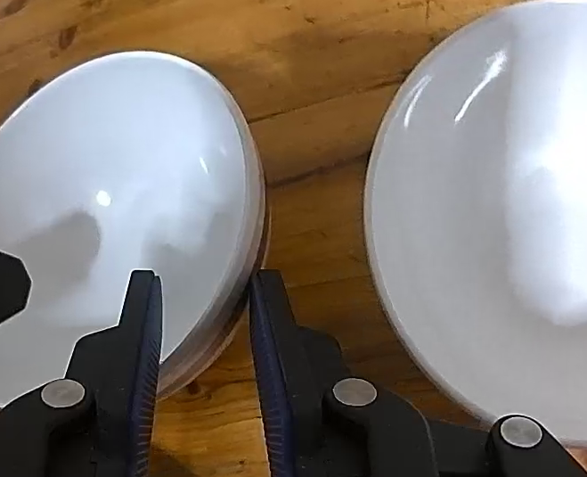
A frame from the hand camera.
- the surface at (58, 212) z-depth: 175 mm
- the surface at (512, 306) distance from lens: 143 mm
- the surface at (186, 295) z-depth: 151 mm
